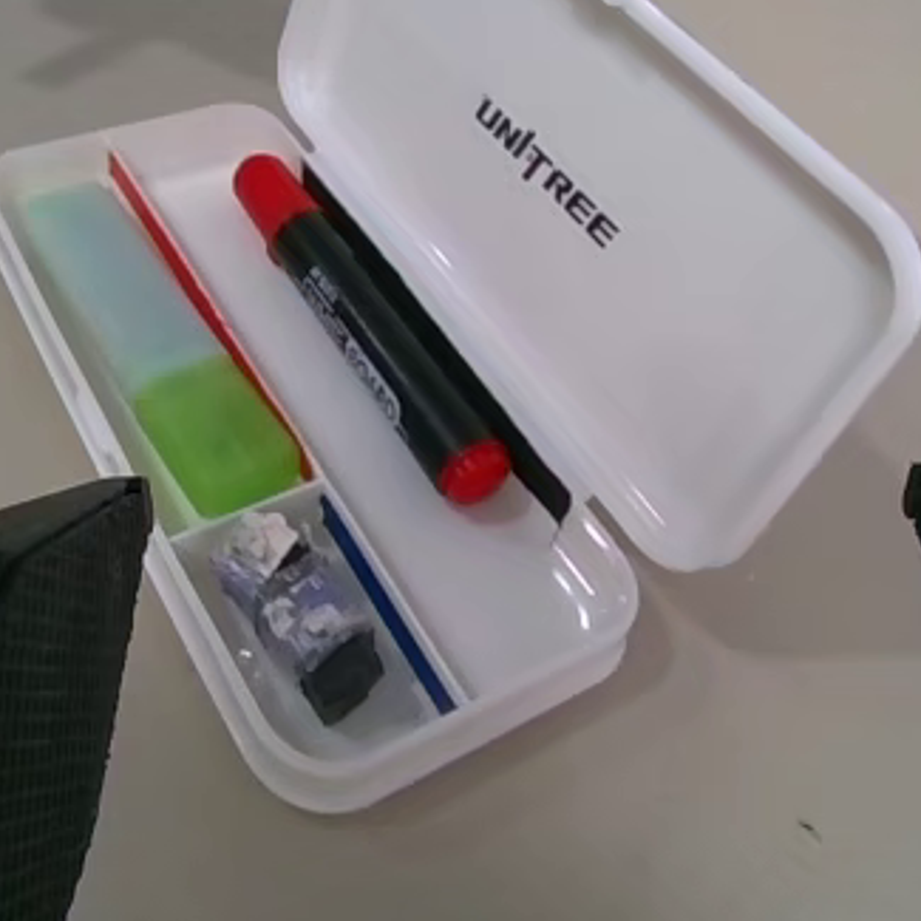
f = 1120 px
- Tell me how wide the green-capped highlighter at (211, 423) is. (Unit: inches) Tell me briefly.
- In reality, the green-capped highlighter at (211, 423) is 1.0 inches wide.
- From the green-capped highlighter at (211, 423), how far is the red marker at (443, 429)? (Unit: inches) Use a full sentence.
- The 3D distance between the green-capped highlighter at (211, 423) and the red marker at (443, 429) comes to 2.1 inches.
